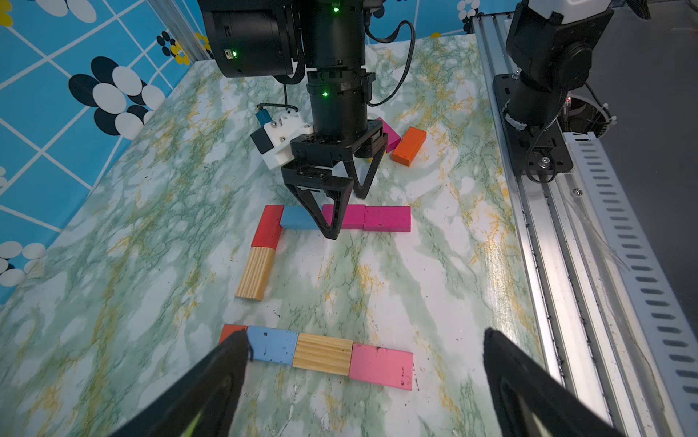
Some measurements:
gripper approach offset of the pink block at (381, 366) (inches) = 3.2
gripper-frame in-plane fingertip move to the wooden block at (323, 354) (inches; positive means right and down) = (-1.5, +5.9)
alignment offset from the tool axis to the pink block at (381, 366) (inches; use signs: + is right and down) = (+0.8, +5.8)
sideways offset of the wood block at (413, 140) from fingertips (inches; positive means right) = +3.2
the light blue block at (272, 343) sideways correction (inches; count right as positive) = -3.6
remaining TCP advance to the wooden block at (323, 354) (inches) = 3.7
